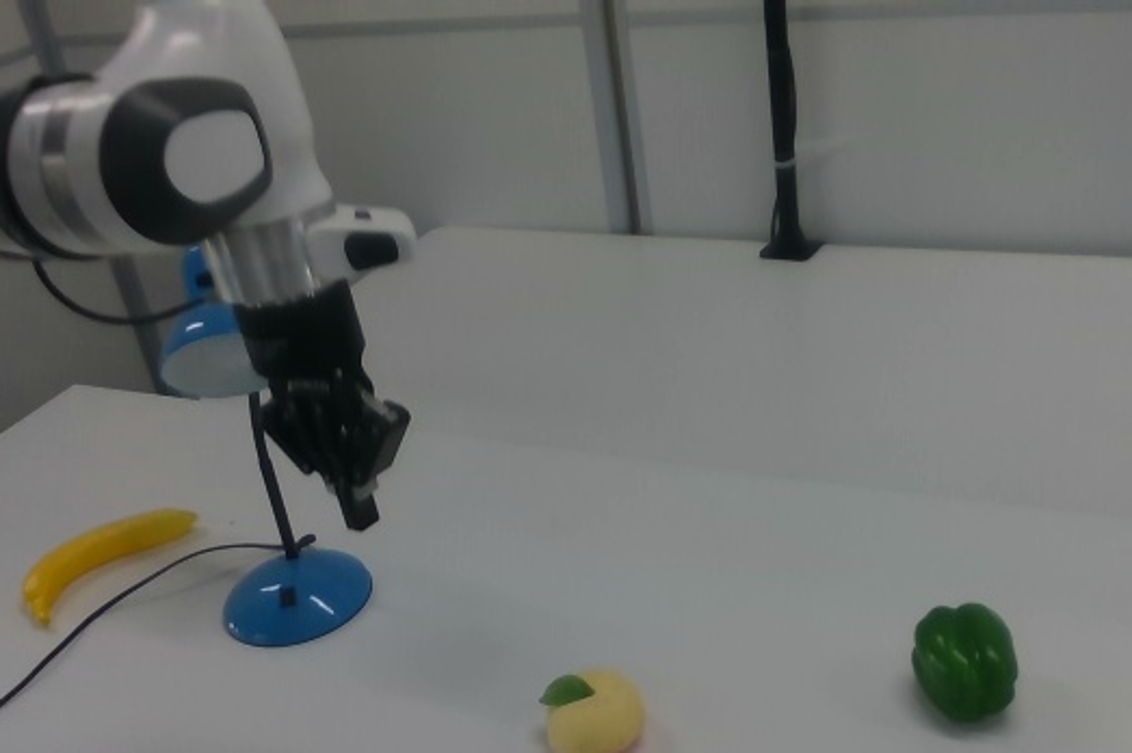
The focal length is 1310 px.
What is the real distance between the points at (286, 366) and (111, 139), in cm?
19.1
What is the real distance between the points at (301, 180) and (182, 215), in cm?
10.5
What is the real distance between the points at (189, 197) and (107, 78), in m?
0.078
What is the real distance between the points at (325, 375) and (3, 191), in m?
0.216
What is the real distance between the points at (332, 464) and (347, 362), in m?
0.086
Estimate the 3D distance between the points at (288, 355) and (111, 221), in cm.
15.4
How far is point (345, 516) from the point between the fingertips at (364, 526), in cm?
1.8
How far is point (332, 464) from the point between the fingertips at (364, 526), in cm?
5.5
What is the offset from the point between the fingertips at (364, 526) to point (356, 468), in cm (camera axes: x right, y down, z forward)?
0.4, -4.0, -4.6
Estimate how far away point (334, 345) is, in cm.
84.5
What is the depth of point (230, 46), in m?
0.750
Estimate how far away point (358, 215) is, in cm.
83.3
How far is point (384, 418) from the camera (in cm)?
85.8
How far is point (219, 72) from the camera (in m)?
0.744
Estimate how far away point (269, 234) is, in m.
0.796
